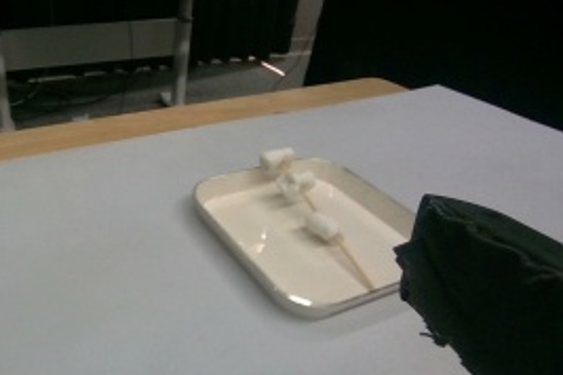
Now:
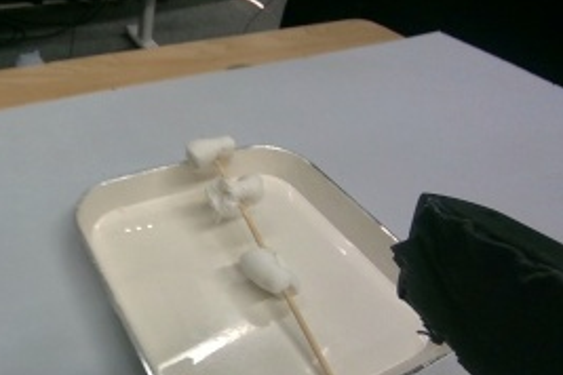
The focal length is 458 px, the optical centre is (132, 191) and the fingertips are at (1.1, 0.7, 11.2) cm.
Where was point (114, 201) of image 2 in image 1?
[216, 191]
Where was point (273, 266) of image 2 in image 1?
[326, 221]
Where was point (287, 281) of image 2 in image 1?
[337, 228]
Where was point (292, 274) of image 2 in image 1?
[339, 226]
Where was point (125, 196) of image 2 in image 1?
[222, 188]
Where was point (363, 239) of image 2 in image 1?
[391, 218]
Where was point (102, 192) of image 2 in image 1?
[209, 184]
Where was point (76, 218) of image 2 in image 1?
[196, 197]
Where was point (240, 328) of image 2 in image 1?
[310, 261]
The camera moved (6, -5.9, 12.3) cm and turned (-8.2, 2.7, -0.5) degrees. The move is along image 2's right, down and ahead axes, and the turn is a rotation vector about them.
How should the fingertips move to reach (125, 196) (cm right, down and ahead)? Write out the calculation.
Match in image 1: (222, 188)
Lens distortion: small
Corrected for the turn = (222, 188) rotated by (8.2, -2.7, 0.5) degrees = (201, 123)
Parallax in x = 201 − 125 = 76 px
Pixels from centre = 201 − 132 = 69 px
Depth = (focal length × move right − pixels from centre × move ahead) ÷ parallax = (458 × 6 − 69 × 12.3) ÷ 76 = (2748 − 848.7) ÷ 76 = 1899.3 ÷ 76 = 25.0 cm
Right of the camera = (x − centre x) × depth ÷ focal length = (125 − 132) × 25.0 ÷ 458 = -0.4 cm
Down from the camera = (y − centre y) × depth ÷ focal length = (196 − 191) × 25.0 ÷ 458 = 0.3 cm
Offset = (right, down, depth) − fingertips = (-0.4, 0.3, 25.0) − (1.1, 0.7, 11.2) = (-1.5, -0.4, 13.8) cm
Between the fingers? no
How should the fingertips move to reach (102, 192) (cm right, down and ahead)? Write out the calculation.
Match in image 1: (209, 184)
Lens distortion: small
Corrected for the turn = (209, 184) rotated by (8.2, -2.7, 0.5) degrees = (188, 119)
Parallax in x = 188 − 102 = 86 px
Pixels from centre = 188 − 132 = 56 px
Depth = (focal length × move right − pixels from centre × move ahead) ÷ parallax = (458 × 6 − 56 × 12.3) ÷ 86 = (2748 − 688.8) ÷ 86 = 2059.2 ÷ 86 = 23.9 cm
Right of the camera = (x − centre x) × depth ÷ focal length = (102 − 132) × 23.9 ÷ 458 = -1.6 cm
Down from the camera = (y − centre y) × depth ÷ focal length = (192 − 191) × 23.9 ÷ 458 = 0.1 cm
Offset = (right, down, depth) − fingertips = (-1.6, 0.1, 23.9) − (1.1, 0.7, 11.2) = (-2.7, -0.6, 12.7) cm
Between the fingers? no
